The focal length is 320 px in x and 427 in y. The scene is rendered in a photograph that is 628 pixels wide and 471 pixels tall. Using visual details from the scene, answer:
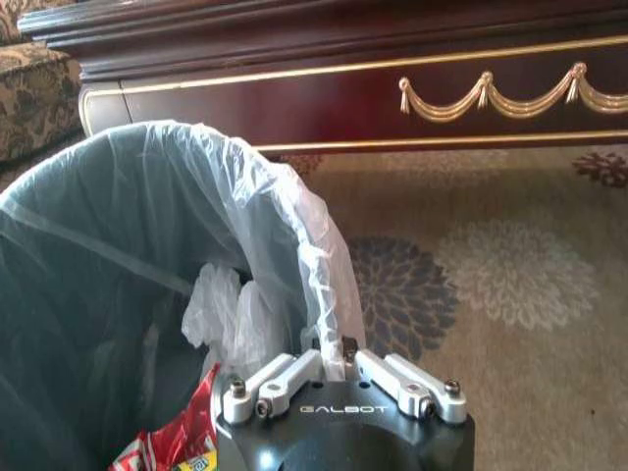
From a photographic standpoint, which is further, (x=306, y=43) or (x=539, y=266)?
(x=539, y=266)

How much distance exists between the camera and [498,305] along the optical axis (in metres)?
0.672

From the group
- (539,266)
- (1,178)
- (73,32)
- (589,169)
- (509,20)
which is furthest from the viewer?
(589,169)

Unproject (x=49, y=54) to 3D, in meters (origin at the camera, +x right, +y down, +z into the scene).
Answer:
(-0.752, -0.392, 0.891)

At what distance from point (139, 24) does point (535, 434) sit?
78.3cm

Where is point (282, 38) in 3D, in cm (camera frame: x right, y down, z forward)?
(-5.3, -22.9, 48.1)

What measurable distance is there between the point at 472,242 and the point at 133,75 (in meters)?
0.804

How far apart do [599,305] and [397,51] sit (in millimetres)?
574

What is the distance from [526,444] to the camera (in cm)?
48.8

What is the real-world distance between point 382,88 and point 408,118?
5.3cm

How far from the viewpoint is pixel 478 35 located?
0.431m

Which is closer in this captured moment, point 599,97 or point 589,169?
point 599,97

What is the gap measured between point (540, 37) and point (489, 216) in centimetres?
53.1

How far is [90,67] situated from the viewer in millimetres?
563

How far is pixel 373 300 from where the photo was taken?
0.729 meters

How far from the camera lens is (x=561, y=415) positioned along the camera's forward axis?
51.0 centimetres

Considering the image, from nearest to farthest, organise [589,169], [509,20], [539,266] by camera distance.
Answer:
1. [509,20]
2. [539,266]
3. [589,169]

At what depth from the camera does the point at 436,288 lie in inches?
28.64

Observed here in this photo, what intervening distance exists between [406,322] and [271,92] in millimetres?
436

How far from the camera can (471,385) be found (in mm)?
563

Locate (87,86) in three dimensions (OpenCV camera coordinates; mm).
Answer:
(-421, -211, 580)

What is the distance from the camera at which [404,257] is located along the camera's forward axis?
817mm
